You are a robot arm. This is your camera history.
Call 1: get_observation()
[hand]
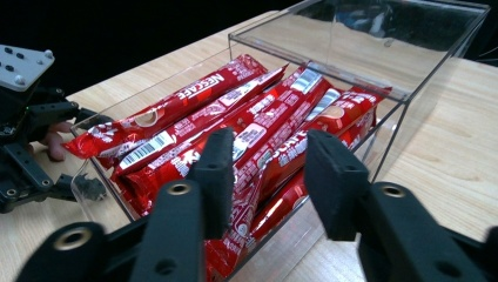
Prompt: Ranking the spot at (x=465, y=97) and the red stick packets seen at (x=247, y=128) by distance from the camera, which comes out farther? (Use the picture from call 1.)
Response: The spot at (x=465, y=97)

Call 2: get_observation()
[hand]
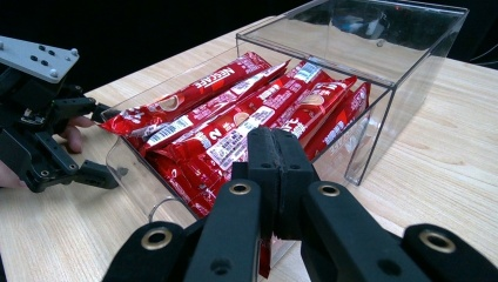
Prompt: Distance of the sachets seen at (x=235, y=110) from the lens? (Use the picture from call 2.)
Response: 16.8 centimetres

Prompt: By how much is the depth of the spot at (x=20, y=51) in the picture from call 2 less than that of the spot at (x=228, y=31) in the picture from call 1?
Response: 32.1 centimetres

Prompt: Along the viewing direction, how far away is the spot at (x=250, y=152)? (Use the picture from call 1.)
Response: 13.2 centimetres

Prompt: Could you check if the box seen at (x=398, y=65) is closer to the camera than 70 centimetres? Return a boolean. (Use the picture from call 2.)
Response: True

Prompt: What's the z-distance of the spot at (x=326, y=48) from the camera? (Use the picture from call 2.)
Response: 39.2 centimetres

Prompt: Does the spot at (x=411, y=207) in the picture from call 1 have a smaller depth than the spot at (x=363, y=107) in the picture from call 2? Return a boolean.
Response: True

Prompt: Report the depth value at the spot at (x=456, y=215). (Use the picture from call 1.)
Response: 21.0 centimetres

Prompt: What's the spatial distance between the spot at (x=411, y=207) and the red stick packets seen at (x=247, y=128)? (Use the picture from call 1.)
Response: 9.4 centimetres

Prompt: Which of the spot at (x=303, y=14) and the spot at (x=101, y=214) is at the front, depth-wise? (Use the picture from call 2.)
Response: The spot at (x=101, y=214)

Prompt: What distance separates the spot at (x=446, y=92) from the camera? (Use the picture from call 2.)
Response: 34.9 centimetres

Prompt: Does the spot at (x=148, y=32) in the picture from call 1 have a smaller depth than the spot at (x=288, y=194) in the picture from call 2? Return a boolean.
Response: False

